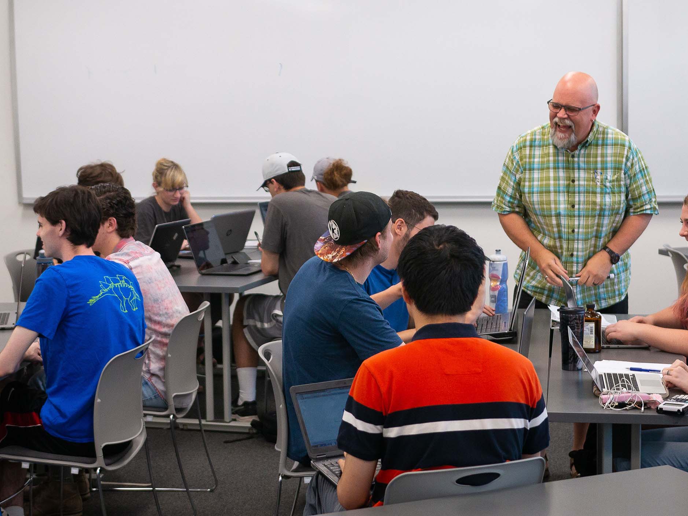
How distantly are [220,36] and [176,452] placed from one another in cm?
349

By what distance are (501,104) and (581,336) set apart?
10.5 ft

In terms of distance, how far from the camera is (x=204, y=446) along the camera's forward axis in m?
3.58

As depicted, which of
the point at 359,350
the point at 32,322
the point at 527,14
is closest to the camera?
the point at 359,350

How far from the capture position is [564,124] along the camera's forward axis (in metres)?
2.94

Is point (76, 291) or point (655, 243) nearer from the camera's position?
point (76, 291)

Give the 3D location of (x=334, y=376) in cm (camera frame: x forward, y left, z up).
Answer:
(200, 3, -31)

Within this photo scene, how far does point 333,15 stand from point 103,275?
3431mm

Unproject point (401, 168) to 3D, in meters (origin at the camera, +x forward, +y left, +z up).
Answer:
(5.39, -0.41, 0.64)

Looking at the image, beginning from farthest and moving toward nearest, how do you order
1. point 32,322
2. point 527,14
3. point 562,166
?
point 527,14 > point 562,166 > point 32,322

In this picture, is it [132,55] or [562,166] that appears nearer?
[562,166]

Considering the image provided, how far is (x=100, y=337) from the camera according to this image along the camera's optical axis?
2.48 metres

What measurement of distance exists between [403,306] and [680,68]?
127 inches

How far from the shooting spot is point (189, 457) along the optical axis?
11.9 feet

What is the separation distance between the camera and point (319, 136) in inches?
216

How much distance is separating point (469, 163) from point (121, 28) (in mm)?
2774

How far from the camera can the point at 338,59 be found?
5401 mm

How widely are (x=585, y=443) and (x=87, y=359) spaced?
5.91 ft

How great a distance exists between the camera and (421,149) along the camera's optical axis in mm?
5345

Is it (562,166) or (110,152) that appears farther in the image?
(110,152)

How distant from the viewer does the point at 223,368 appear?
413 centimetres

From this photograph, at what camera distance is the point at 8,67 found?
5951mm

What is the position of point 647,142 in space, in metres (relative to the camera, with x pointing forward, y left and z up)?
(4.98, -2.02, 0.77)
